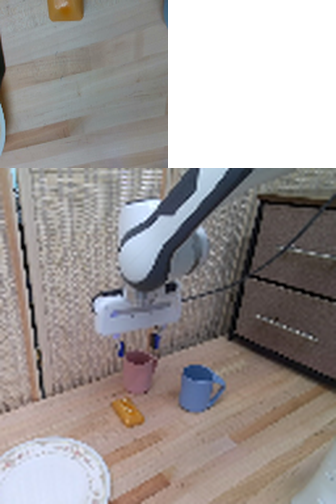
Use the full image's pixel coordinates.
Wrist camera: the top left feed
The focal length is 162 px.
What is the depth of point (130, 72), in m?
0.287
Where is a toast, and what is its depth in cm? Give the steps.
Position in the image: (65, 9)
Opposite edges: (49, 10), (83, 10)
Apparent size = 83 - 49 = 34 px
True size ≈ 4.5 cm
Depth = focal length × true size / apparent size = 162 × 4.5 / 34 = 21.4 cm
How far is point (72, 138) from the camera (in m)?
0.348
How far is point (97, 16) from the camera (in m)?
0.245
